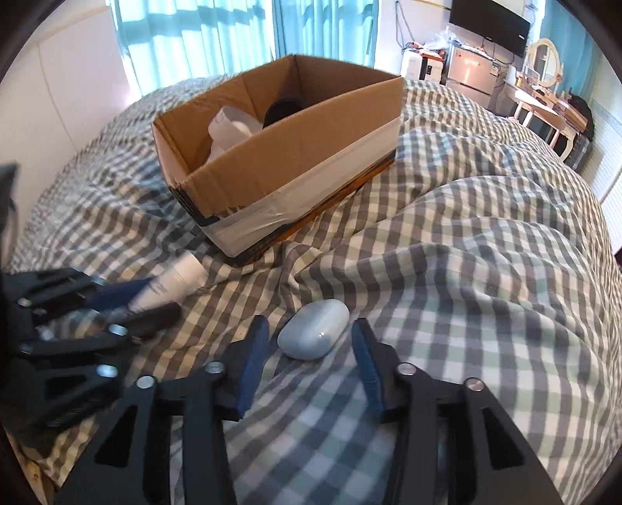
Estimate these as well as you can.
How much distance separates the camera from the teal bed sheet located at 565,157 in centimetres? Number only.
teal bed sheet not found
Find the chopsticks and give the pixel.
not in this picture
